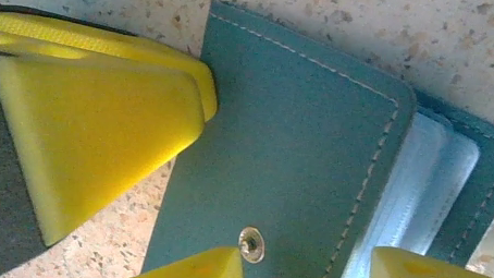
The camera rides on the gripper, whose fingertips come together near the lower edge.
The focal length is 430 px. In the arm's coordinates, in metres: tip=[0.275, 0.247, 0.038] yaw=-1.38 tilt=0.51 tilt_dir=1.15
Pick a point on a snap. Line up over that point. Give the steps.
Snap: at (251, 243)
Going straight down, the gripper lands at: (311, 260)
Gap right in the picture ~ -0.018 m
Gap up in the picture ~ -0.003 m
Picture right, in the arm's axes = (cos(yaw), sin(yaw)) = (cos(-1.38), sin(-1.38)) = (0.190, -0.982)
Picture up, in the arm's axes = (-sin(yaw), cos(yaw)) = (0.982, 0.190)
Move = gap right * picture right + gap up * picture up = -0.018 * (0.190, -0.982) + (-0.003) * (0.982, 0.190) = (-0.006, 0.017) m
Goal = tip + move = (0.275, 0.247) + (-0.006, 0.017) = (0.269, 0.264) m
Length of the move = sqrt((-0.006)**2 + 0.017**2) = 0.018 m
Already lined up (within 0.02 m)? 0.018 < 0.02, so yes
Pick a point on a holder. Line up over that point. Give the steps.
Holder: at (287, 149)
Going straight down, the gripper lands at: (311, 260)
Gap right in the picture ~ -0.008 m
Gap up in the picture ~ 0.023 m
Picture right, in the arm's axes = (cos(yaw), sin(yaw)) = (cos(-1.38), sin(-1.38)) = (0.190, -0.982)
Picture up, in the arm's axes = (-sin(yaw), cos(yaw)) = (0.982, 0.190)
Move = gap right * picture right + gap up * picture up = -0.008 * (0.190, -0.982) + 0.023 * (0.982, 0.190) = (0.021, 0.012) m
Goal = tip + move = (0.275, 0.247) + (0.021, 0.012) = (0.296, 0.259) m
Length of the move = sqrt(0.021**2 + 0.012**2) = 0.024 m
Already lined up (within 0.02 m)? 0.024 >= 0.02, so no
